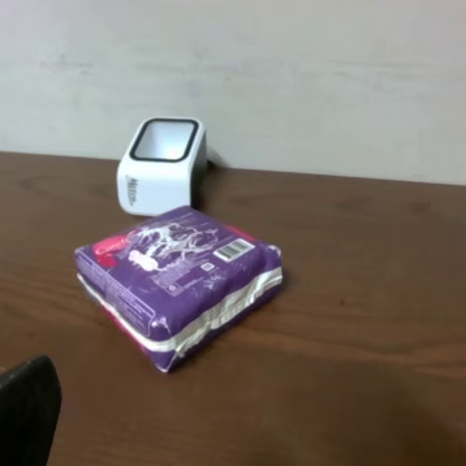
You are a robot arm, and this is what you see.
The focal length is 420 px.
Consider two claims. First: the purple pack is farther from the lens than the white barcode scanner. Second: the white barcode scanner is farther from the lens than the purple pack. Which one is correct, the first claim or the second claim?

The second claim.

If the white barcode scanner were picked up and set down right beside the purple pack, would it have moved mostly toward the camera or away from the camera?

Toward the camera.

Imagine wiping the image blank with a sideways stroke beginning at the right border. Does the white barcode scanner vanish ahead of the centre point?

No.

With the least rotation, the arm should get the white barcode scanner off the edge of the image. Should the camera yaw right or left?

Right.

